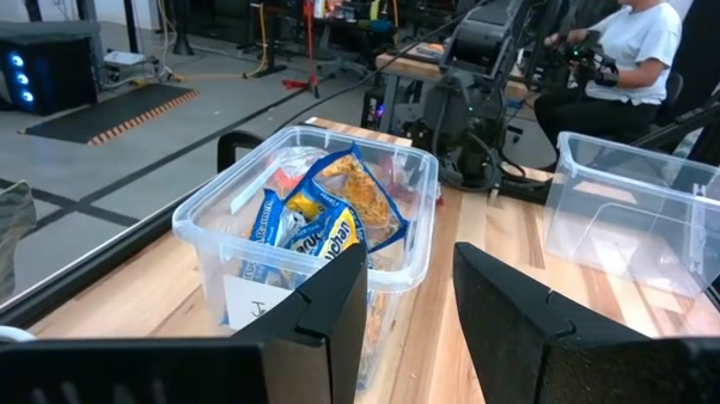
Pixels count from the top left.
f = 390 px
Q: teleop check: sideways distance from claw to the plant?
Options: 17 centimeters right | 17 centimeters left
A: 17 centimeters left
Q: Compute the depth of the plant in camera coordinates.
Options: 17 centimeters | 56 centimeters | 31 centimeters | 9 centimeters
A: 17 centimeters
